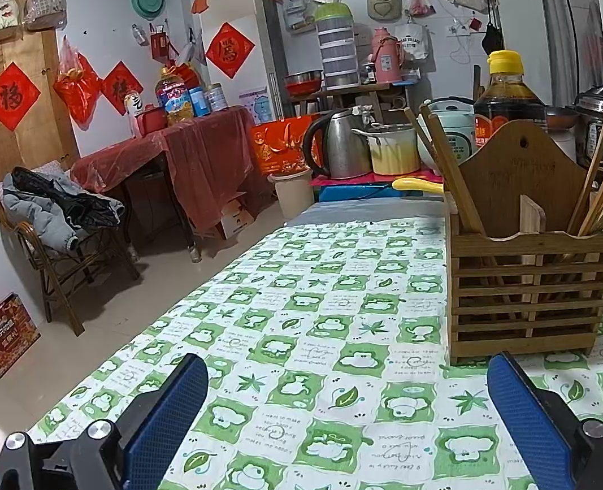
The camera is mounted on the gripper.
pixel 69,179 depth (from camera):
67.0 in
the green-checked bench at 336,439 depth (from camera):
8.5 in
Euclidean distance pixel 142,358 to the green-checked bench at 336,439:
9.5 in
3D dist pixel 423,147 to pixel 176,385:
38.8 in
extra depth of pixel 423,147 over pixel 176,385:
33.4 in
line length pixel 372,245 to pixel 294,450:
15.2 in
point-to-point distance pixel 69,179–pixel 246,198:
45.6 in
